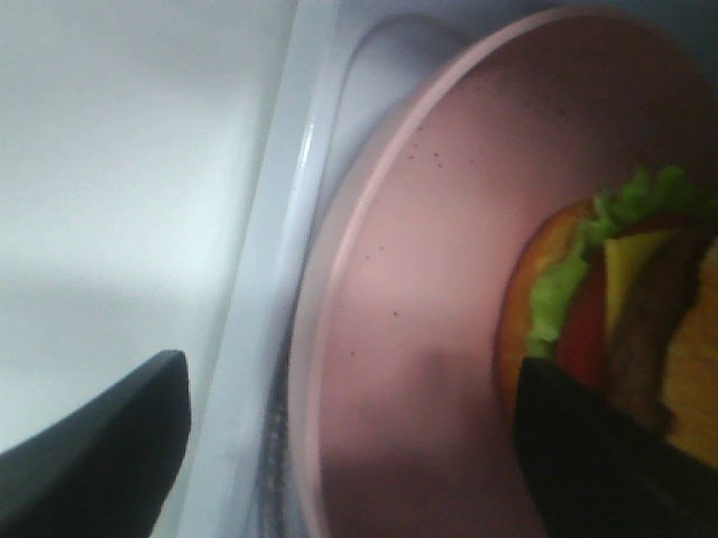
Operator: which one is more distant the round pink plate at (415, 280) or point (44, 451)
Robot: round pink plate at (415, 280)
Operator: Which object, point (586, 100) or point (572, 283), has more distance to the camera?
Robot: point (586, 100)
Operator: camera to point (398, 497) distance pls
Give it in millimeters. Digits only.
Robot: 162
